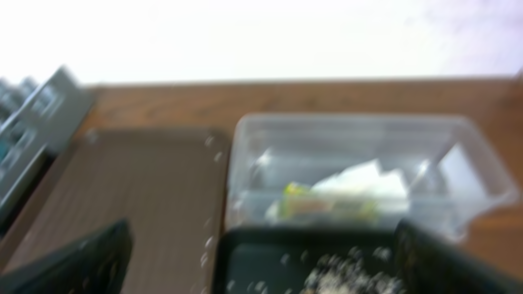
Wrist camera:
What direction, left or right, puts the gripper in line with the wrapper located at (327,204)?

right

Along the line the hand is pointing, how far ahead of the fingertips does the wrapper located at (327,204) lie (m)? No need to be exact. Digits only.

0.19

